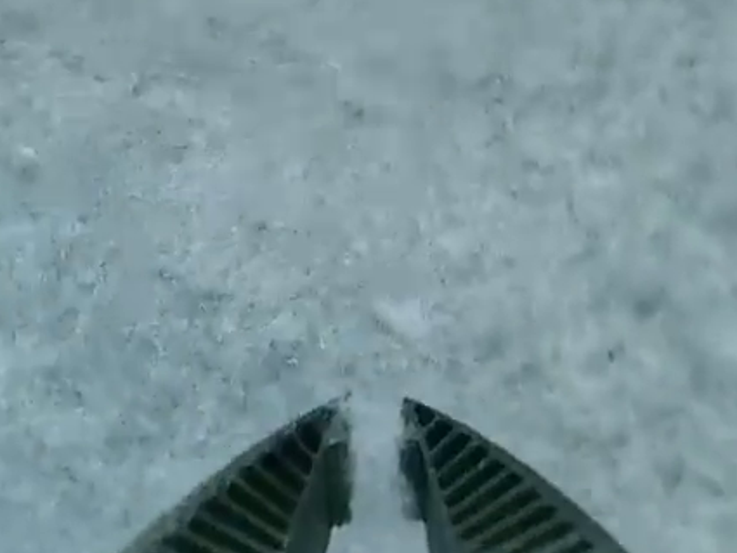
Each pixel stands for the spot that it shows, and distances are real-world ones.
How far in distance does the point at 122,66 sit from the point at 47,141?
0.029 meters

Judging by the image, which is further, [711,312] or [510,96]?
[510,96]

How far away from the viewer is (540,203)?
177 mm

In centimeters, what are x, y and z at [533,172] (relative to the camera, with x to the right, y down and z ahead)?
(3.8, -2.4, 18.0)

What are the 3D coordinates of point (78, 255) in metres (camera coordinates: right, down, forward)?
(-0.072, -0.005, 0.198)

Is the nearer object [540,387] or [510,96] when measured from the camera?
[540,387]

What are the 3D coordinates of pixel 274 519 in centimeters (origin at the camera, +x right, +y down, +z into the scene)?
(-1.2, 3.2, 10.2)

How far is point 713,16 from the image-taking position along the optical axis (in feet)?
0.611

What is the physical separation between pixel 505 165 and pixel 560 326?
0.042 meters

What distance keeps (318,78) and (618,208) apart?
0.083 meters

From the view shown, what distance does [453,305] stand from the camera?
0.563 ft

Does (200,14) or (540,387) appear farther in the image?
(200,14)

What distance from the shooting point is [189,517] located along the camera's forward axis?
9.9 centimetres

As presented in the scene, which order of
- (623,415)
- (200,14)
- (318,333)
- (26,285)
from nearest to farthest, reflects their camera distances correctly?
(623,415), (318,333), (26,285), (200,14)

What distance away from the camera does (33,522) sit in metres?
0.174

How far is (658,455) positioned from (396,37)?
0.396 feet

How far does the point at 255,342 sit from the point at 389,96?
2.75 inches

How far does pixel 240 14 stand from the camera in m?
0.218

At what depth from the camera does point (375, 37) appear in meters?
0.205

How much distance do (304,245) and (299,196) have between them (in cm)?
1.3

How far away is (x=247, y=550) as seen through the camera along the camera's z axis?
0.094 m

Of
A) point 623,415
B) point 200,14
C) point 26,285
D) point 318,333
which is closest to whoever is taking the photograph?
point 623,415

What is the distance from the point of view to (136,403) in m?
0.179
